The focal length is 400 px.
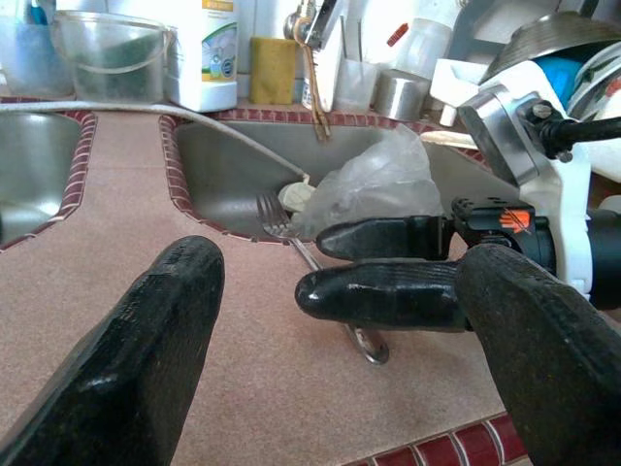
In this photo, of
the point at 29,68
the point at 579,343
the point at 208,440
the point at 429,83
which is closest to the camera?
the point at 579,343

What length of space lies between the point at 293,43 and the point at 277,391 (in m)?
0.52

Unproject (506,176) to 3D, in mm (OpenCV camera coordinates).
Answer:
(87, -24, 176)

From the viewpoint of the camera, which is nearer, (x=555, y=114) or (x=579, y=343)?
(x=579, y=343)

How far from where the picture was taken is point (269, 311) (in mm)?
204

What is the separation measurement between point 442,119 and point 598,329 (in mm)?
625

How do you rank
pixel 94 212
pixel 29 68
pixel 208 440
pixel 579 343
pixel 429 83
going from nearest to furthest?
pixel 579 343
pixel 208 440
pixel 94 212
pixel 29 68
pixel 429 83

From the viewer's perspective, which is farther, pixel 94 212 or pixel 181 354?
pixel 94 212

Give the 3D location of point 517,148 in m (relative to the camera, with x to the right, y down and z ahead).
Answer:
(0.087, -0.035, 0.166)

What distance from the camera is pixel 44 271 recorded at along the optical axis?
0.671 feet

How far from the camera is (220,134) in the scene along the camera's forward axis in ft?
1.67

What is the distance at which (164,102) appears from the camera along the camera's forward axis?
0.49m

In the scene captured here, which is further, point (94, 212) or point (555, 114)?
point (94, 212)

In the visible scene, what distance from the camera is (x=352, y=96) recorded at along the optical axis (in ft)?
1.97

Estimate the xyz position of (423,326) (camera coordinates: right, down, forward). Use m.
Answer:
(0.043, 0.038, 0.154)

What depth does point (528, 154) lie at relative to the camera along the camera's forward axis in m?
0.17

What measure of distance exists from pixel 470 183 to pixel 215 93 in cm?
35.9

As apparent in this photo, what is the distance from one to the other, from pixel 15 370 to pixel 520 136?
227 millimetres

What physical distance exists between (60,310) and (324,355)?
12.7cm

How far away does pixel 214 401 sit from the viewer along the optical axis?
155mm

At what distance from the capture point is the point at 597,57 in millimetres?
515

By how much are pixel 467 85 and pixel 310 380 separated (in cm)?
51.5

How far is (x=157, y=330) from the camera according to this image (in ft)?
0.21
